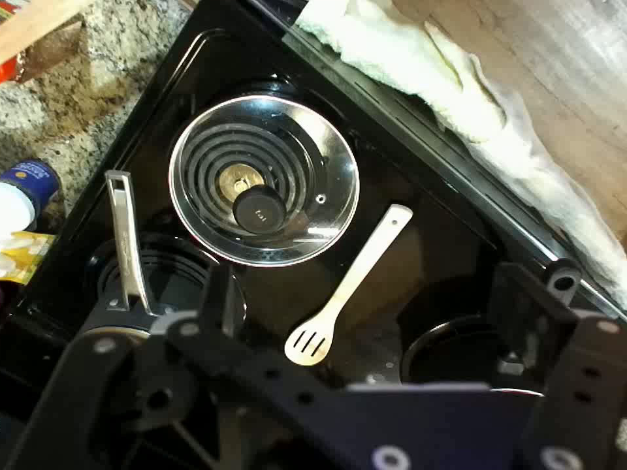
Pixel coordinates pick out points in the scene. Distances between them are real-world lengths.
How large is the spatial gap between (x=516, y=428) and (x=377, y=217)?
0.487 m

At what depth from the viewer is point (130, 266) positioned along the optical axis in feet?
1.603

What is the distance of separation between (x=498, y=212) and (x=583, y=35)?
0.995 meters

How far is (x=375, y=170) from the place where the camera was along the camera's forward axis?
1.757ft

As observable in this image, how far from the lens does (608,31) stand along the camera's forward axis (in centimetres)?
129.3

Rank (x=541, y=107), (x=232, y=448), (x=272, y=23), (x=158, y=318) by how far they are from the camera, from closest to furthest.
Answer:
(x=232, y=448) < (x=272, y=23) < (x=158, y=318) < (x=541, y=107)

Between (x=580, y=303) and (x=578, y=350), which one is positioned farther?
(x=580, y=303)

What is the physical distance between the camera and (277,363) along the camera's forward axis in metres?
0.096

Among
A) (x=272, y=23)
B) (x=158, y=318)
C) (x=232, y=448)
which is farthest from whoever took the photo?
(x=158, y=318)

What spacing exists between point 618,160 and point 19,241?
5.112 feet

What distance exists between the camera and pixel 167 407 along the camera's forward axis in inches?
4.44

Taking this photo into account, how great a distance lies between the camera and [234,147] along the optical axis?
52.0 cm

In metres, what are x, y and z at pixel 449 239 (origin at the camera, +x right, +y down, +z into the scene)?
(0.160, 0.005, 0.586)

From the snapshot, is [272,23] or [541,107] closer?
[272,23]

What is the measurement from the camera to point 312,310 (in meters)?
0.665

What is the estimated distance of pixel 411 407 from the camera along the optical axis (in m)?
0.094

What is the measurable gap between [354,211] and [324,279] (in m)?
0.128

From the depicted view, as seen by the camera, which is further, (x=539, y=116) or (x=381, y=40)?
(x=539, y=116)

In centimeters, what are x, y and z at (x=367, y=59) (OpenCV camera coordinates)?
(5.8, -19.3, 53.3)

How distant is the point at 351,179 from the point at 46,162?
41.0 cm

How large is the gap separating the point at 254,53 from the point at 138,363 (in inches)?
16.52

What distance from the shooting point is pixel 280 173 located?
0.528 metres

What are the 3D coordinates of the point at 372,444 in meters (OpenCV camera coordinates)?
(0.009, 0.031, 0.073)
